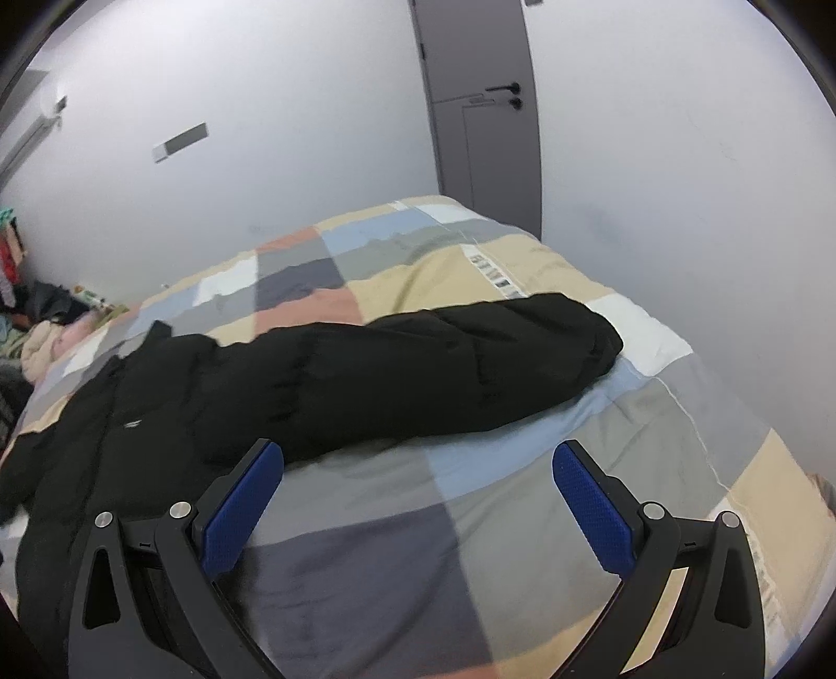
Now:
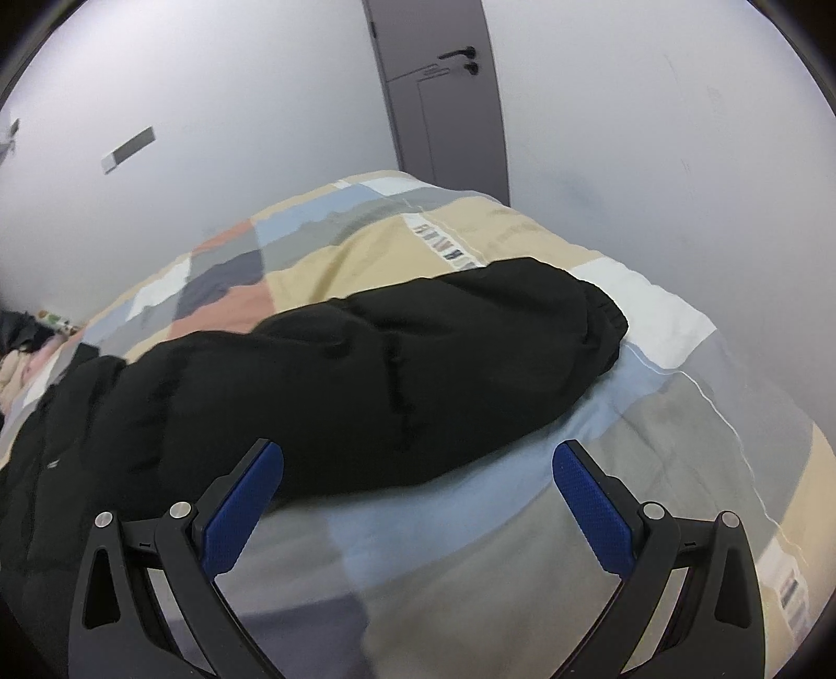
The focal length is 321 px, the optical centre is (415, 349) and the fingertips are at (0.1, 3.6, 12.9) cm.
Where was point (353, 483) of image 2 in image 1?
[447, 429]
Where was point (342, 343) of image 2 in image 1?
[454, 340]
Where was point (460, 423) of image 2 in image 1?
[516, 395]
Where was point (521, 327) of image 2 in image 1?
[553, 340]
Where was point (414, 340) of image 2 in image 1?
[490, 343]
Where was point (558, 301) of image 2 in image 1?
[578, 326]
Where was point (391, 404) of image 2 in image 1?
[478, 379]
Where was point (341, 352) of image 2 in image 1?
[453, 346]
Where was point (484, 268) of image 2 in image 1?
[528, 298]
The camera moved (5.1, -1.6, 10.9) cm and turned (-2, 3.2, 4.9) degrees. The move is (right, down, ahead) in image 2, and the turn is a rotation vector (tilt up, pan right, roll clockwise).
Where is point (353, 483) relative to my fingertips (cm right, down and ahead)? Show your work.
Match in image 1: (447, 429)
Lens distortion: too large to triangulate
Depth ≈ 16.3 cm
Right of the camera ≈ -3.3 cm
Down from the camera ≈ 7.3 cm
Offset = (right, down, depth) - fingertips = (-3.3, 7.3, 16.3) - (0.1, 3.6, 12.9) = (-3.4, 3.7, 3.4) cm
Between the fingers? no
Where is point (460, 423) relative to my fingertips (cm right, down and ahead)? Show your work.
Match in image 1: (516, 395)
Lens distortion: small
Without the rotation = (516, 395) rotated by (2, -3.2, -4.9) degrees = (499, 375)
Disparity in y = 375 - 423 = -48 px
Pixels from centre = 375 - 349 = 26 px
Depth = (focal length · move down - pixels from centre · move ahead) / disparity = (321 · (-1.6) - 26 · 10.9) / (-48) = (-513.6 - 283.4) / (-48) = -797 / (-48) = 16.6 cm
Right of the camera = (x - centre x) · depth / focal length = (460 - 415) · 16.6 / 321 = 2.3 cm
Down from the camera = (y - centre y) · depth / focal length = (423 - 349) · 16.6 / 321 = 3.8 cm
Offset = (right, down, depth) - fingertips = (2.3, 3.8, 16.6) - (0.1, 3.6, 12.9) = (2.2, 0.2, 3.7) cm
Between the fingers? no
